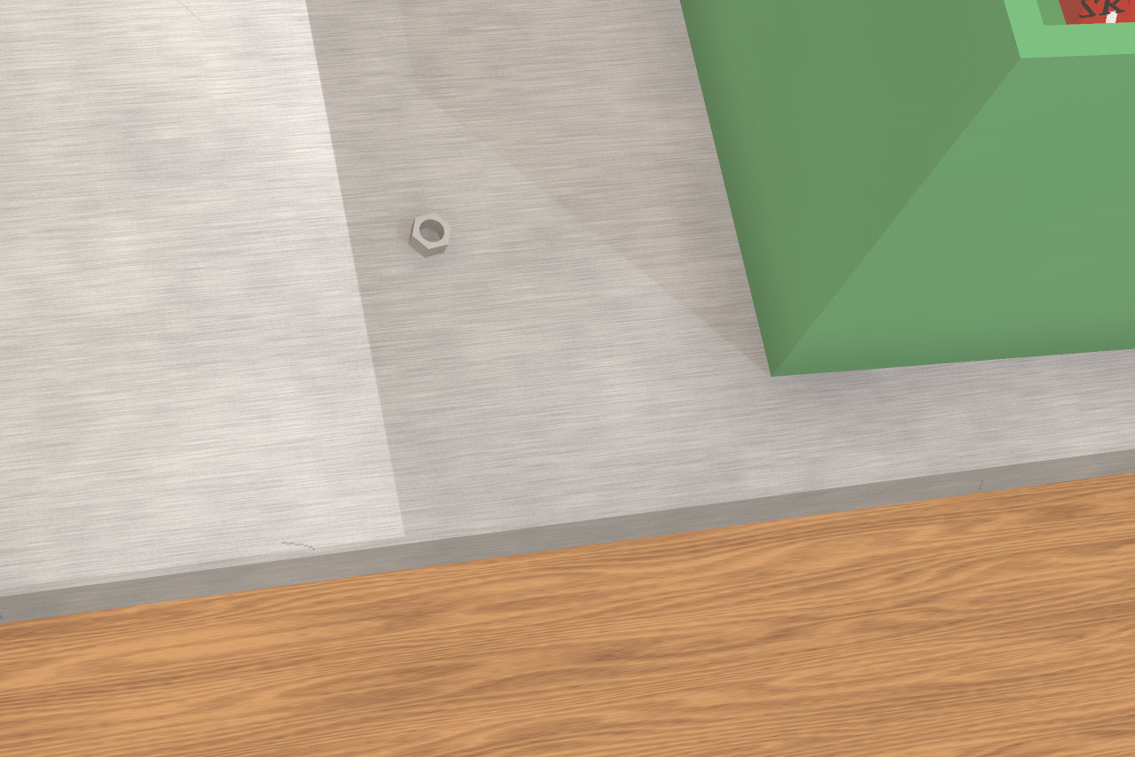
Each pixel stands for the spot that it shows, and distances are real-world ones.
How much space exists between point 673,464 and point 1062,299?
14.8 centimetres

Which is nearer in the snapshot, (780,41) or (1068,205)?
(1068,205)

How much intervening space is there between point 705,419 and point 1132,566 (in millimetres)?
841

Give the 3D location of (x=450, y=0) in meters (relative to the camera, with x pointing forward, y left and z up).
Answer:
(1.037, 0.043, 0.138)

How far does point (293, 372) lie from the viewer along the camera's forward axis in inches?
37.69

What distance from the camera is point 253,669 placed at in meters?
1.589

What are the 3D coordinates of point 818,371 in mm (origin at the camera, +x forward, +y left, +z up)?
(1011, -89, 2)

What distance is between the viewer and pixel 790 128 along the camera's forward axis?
0.974 meters

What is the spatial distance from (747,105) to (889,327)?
0.314 ft

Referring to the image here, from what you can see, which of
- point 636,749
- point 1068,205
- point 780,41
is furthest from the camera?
point 636,749

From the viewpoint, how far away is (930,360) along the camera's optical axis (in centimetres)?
102.2

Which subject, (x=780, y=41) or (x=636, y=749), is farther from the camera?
(x=636, y=749)

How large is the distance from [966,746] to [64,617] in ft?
1.750

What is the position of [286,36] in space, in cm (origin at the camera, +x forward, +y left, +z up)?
(101.2, 10.0, 12.2)

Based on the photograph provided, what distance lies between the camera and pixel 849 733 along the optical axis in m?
1.670

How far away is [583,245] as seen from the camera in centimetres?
100.8

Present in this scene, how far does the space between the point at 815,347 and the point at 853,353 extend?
1.9 centimetres

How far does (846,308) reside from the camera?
96.2 centimetres

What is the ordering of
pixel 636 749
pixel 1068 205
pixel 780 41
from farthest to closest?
pixel 636 749
pixel 780 41
pixel 1068 205

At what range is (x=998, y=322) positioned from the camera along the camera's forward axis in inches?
39.40

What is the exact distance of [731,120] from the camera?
102.4 cm

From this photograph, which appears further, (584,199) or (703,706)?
(703,706)

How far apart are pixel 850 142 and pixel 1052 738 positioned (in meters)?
0.852
